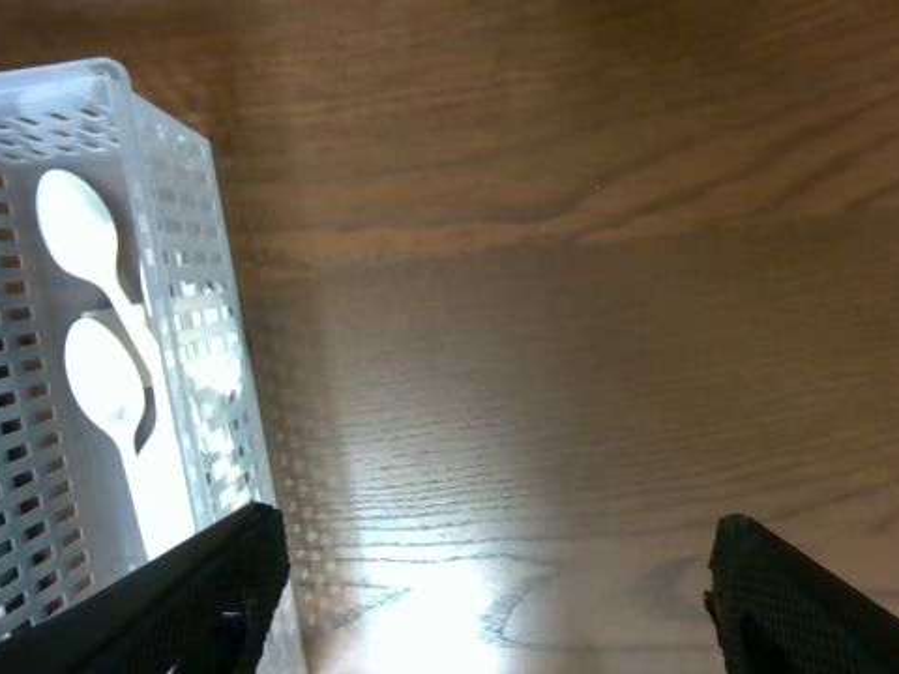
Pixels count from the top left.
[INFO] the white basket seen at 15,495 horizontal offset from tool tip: 23.3 cm to the left
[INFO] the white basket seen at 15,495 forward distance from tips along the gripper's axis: 16.0 cm
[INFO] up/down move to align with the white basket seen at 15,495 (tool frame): 12.1 cm down
